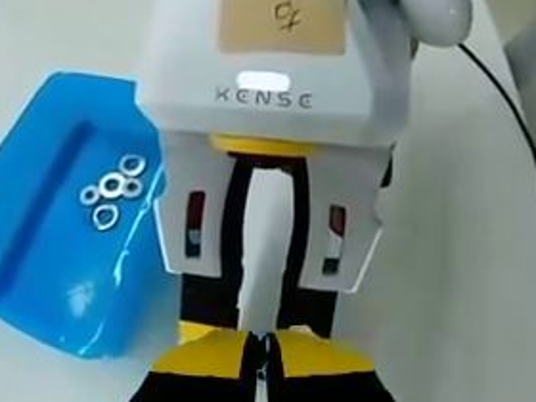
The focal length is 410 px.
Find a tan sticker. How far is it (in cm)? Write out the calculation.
Location: (265, 14)
Endpoints: (221, 16), (346, 19)
Apparent size = √((346 − 221)² + (19 − 16)²) = 125 px
True size ≈ 2.5 cm
Distance = focal length × true size ÷ apparent size = 410 × 2.5 ÷ 125 = 8.2 cm
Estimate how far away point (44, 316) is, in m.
0.206
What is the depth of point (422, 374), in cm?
19.2
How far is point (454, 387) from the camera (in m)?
0.184
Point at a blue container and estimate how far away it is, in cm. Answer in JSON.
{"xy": [27, 257], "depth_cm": 23.1}
